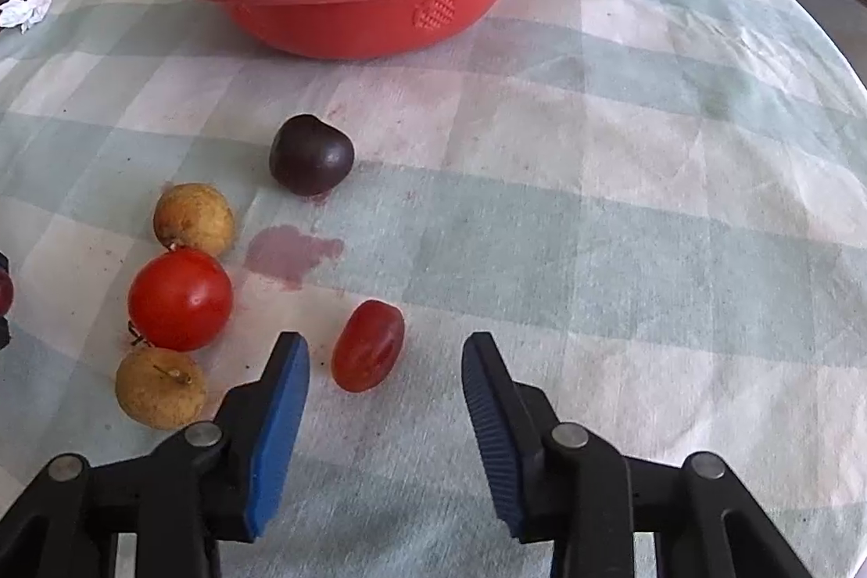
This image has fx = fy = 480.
Q: If the white tissue at column 22, row 14 were pushed sideways toward the image's middle, would it go right or left?
A: Right.
Q: For an arm entering from the right edge of the camera's view, which of the red tomato at column 365, row 353 or the white tissue at column 22, row 14 is first in line?
A: The red tomato.
Q: A shout from the camera bounces off each object. Which of the red tomato at column 365, row 353 or the white tissue at column 22, row 14 sends its echo back slower?
A: The white tissue.
